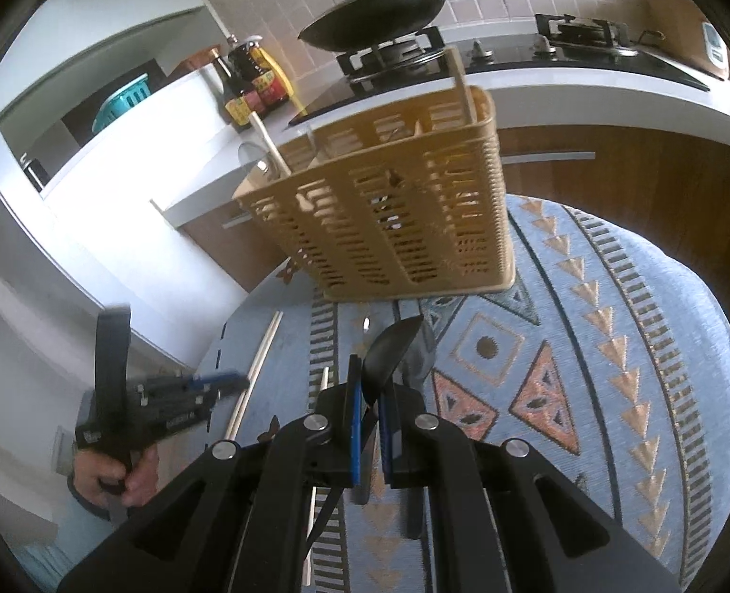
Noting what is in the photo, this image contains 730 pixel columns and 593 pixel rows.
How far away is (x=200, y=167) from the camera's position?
1.946ft

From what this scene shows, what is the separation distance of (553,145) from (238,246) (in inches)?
23.32

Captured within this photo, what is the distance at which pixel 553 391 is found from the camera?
0.163 m

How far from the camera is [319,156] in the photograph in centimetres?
21.8

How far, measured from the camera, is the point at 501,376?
0.612 ft

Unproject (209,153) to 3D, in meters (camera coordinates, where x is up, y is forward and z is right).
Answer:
(0.365, 0.611, -0.402)

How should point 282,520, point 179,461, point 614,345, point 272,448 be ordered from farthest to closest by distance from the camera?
point 179,461 > point 614,345 > point 272,448 > point 282,520

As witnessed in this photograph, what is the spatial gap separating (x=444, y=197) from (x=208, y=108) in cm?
79.3

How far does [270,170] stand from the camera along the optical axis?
0.226 m

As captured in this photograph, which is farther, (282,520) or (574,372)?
(574,372)

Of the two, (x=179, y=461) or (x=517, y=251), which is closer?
(x=517, y=251)

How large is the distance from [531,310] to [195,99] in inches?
34.19

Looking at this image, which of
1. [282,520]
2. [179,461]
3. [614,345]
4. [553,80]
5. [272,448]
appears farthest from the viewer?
[179,461]

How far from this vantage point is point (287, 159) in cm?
23.0

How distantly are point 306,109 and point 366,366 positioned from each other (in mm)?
497

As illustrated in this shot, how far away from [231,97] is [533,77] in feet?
2.362

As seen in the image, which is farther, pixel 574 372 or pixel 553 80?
pixel 553 80

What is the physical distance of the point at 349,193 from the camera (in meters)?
0.172

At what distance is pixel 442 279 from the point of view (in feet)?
0.751

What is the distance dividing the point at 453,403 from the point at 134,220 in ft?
2.131

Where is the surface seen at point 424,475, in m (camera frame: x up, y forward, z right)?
(-0.047, 0.066, 0.016)

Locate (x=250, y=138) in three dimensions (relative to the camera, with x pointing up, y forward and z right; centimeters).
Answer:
(34.2, 53.3, -24.8)

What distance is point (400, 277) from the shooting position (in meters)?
0.238
